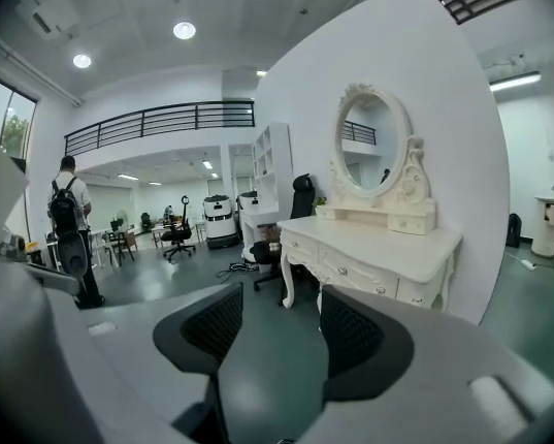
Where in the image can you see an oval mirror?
(369, 139)

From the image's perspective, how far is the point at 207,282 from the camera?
5.862 ft

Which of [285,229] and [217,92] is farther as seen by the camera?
[217,92]

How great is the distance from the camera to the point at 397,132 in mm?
544

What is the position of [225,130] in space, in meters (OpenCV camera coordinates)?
(-1.349, -2.317, 3.519)

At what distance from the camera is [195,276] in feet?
6.419

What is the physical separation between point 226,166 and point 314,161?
2879mm

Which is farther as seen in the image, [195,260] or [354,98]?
[195,260]

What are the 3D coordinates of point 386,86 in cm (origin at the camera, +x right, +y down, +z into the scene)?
(56.5, -69.9, 52.6)

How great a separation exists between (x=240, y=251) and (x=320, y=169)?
6.666ft

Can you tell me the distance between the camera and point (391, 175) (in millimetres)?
634

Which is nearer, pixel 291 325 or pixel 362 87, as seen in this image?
pixel 362 87

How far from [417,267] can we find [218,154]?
4.773 m

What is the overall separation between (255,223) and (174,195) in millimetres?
4582

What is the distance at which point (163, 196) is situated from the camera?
4.815m

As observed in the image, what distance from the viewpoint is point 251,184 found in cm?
459.3

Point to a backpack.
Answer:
[65,223]

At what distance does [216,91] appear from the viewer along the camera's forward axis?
10.908ft

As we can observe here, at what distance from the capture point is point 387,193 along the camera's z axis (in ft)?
2.260
